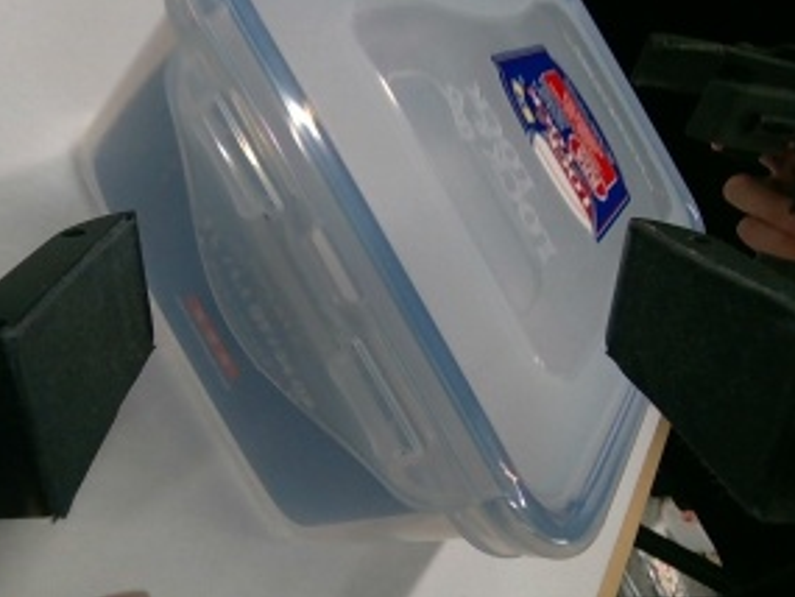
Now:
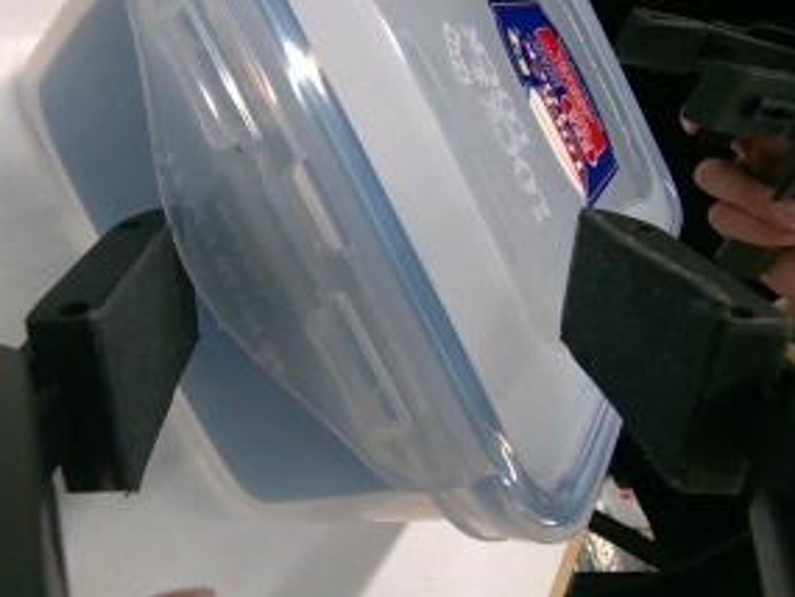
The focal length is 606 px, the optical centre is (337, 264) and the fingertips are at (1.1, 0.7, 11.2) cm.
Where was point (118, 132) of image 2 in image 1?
[163, 199]
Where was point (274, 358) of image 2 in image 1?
[304, 395]
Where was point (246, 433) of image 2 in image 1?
[286, 463]
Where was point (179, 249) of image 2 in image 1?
[217, 300]
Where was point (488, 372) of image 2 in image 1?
[493, 406]
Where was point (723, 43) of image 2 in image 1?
[744, 64]
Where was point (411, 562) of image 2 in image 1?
[449, 580]
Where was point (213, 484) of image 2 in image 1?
[256, 508]
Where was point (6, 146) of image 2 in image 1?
[66, 211]
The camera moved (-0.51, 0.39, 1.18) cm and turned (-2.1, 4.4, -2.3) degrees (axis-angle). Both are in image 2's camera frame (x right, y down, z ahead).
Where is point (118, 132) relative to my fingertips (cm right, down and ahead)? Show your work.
In image 1: (163, 199)
Lens distortion: small
With the camera's turn undone = (163, 199) rotated by (2.1, -4.4, 2.3) degrees = (114, 166)
Disparity in y = 166 − 132 = 34 px
Pixels from centre = 166 − 264 = -98 px
Depth = (focal length × move down − pixels from centre × move ahead) ÷ disparity = (606 × 0.39 − (-98) × 1.18) ÷ 34 = (236.34 − (-115.64)) ÷ 34 = 351.98 ÷ 34 = 10.4 cm
Right of the camera = (x − centre x) × depth ÷ focal length = (118 − 337) × 10.4 ÷ 606 = -3.8 cm
Down from the camera = (y − centre y) × depth ÷ focal length = (132 − 264) × 10.4 ÷ 606 = -2.3 cm
Offset = (right, down, depth) − fingertips = (-3.8, -2.3, 10.4) − (1.1, 0.7, 11.2) = (-4.9, -3.0, -0.8) cm
Between the fingers? no
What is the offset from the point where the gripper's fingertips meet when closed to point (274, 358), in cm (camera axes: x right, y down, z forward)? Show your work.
In image 1: (304, 395)
Lens distortion: small
With the camera's turn undone = (304, 395) rotated by (2.1, -4.4, 2.3) degrees = (253, 370)
Disparity in x = 253 − 274 = -21 px
Pixels from centre = 253 − 337 = -84 px
Depth = (focal length × move right − pixels from centre × move ahead) ÷ disparity = (606 × (-0.51) − (-84) × 1.18) ÷ (-21) = (-309.06 − (-99.12)) ÷ (-21) = -209.94 ÷ (-21) = 10.0 cm
Right of the camera = (x − centre x) × depth ÷ focal length = (274 − 337) × 10.0 ÷ 606 = -1.0 cm
Down from the camera = (y − centre y) × depth ÷ focal length = (358 − 264) × 10.0 ÷ 606 = 1.6 cm
Offset = (right, down, depth) − fingertips = (-1.0, 1.6, 10.0) − (1.1, 0.7, 11.2) = (-2.1, 0.9, -1.2) cm
Between the fingers? maybe
